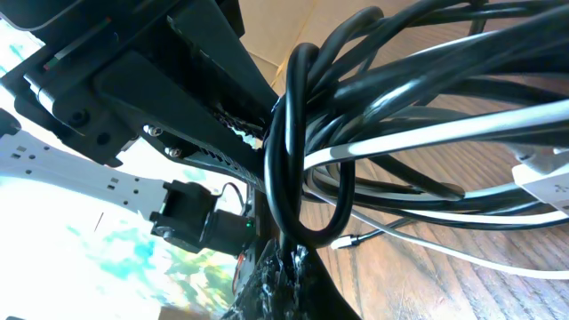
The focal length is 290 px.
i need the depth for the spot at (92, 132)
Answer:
That's 11.3 centimetres.
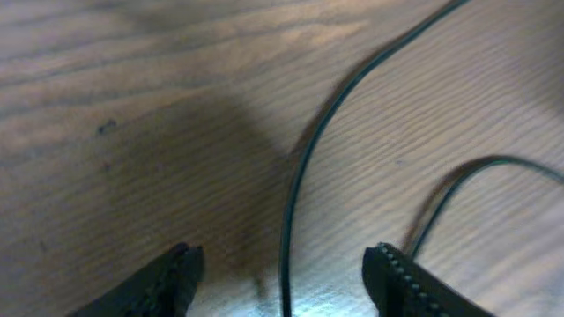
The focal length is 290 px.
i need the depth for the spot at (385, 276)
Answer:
That's 8.8 centimetres.
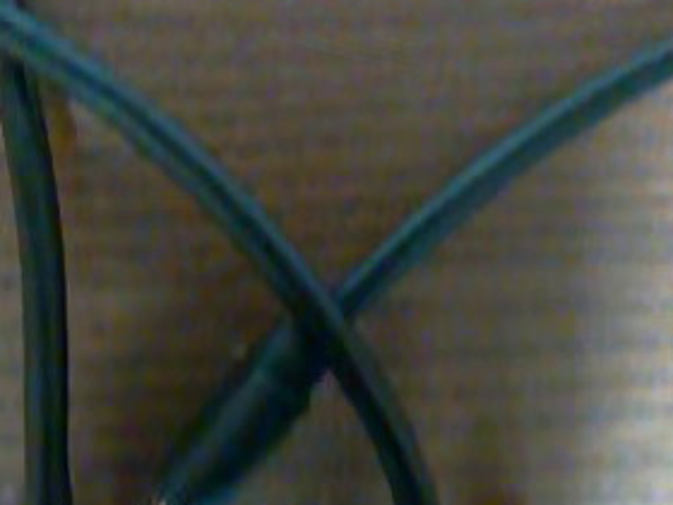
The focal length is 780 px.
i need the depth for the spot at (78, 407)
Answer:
That's 9.2 centimetres.
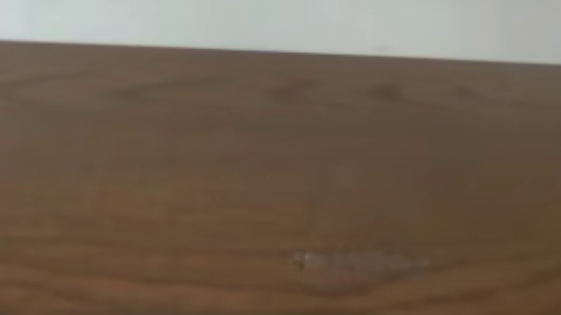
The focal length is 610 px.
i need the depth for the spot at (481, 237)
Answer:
That's 37.2 centimetres.
